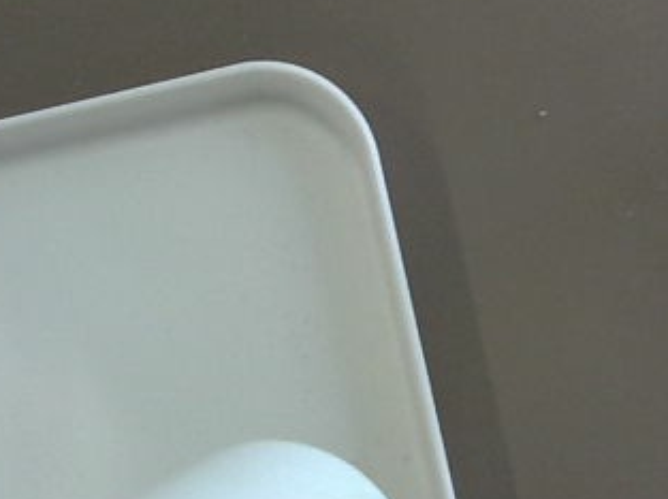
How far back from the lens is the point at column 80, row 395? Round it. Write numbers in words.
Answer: Thirty-one centimetres.
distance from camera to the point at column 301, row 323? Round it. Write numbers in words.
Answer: Thirty centimetres.
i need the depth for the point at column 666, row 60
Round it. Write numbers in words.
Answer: Twenty-eight centimetres.
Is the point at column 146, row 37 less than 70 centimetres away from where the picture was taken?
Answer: Yes.
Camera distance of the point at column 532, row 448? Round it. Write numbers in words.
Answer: Twenty-nine centimetres.
